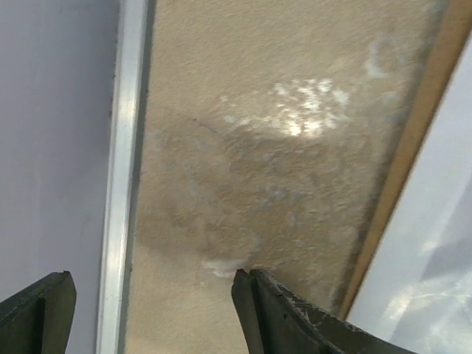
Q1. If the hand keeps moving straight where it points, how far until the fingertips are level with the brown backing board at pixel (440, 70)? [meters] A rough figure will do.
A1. 0.02

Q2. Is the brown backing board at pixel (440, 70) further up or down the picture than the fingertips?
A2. up

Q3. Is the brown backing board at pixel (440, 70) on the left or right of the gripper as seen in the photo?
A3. right

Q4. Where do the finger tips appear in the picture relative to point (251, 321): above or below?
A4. above

